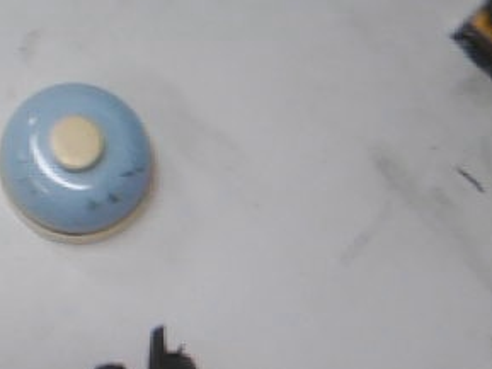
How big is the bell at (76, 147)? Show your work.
Real size ≈ 6.0 cm
Endpoints: (76, 84), (76, 240)
Apparent size = 240 - 84 = 156 px
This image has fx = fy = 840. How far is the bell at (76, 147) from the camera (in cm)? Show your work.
Distance = focal length × real size / apparent size = 840 × 6.0 / 156 = 32.3 cm
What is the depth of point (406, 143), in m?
0.351
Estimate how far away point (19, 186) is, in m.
0.312
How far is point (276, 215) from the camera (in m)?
0.341
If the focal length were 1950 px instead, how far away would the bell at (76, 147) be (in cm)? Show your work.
Distance = focal length × real size / apparent size = 1950 × 6.0 / 156 = 75.0 cm
